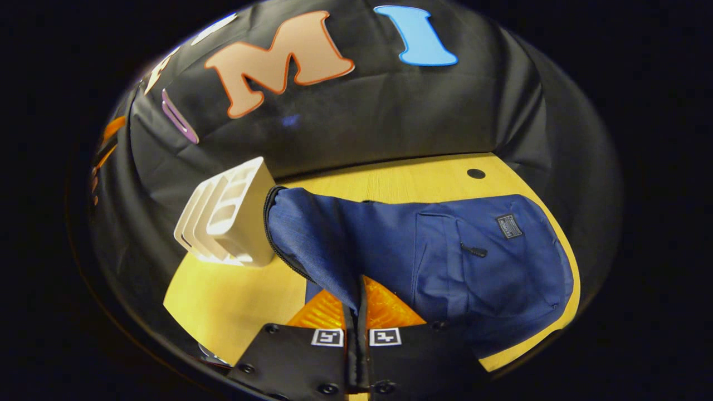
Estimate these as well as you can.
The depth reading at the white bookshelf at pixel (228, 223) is 25 centimeters.
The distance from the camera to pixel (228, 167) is 51 centimeters.
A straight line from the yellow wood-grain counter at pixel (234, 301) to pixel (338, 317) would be 34 centimeters long.
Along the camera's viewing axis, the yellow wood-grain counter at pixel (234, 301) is 25 centimeters out.
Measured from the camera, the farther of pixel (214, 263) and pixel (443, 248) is pixel (214, 263).
